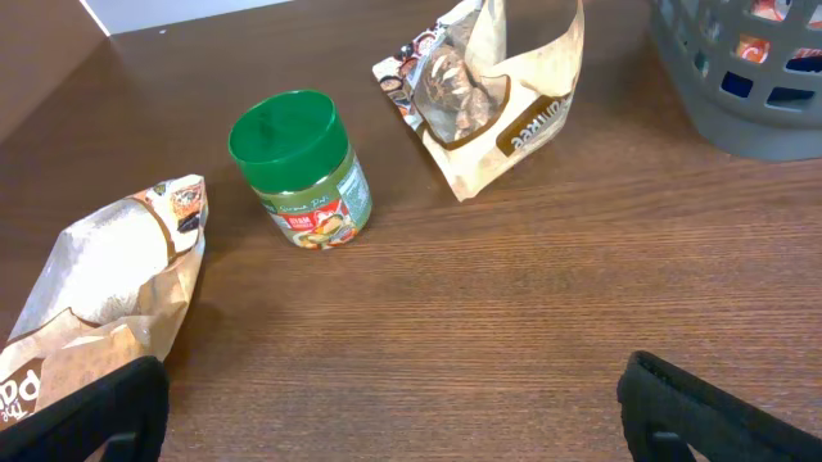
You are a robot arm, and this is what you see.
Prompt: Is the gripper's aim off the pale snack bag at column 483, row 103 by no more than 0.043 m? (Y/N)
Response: N

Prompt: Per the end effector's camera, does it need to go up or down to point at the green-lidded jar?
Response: up

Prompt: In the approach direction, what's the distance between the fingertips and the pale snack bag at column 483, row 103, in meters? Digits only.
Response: 0.234

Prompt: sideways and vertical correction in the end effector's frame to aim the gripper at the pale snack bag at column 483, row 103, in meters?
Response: 0.051 to the right, 0.024 up

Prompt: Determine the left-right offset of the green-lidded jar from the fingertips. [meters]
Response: 0.067 to the left

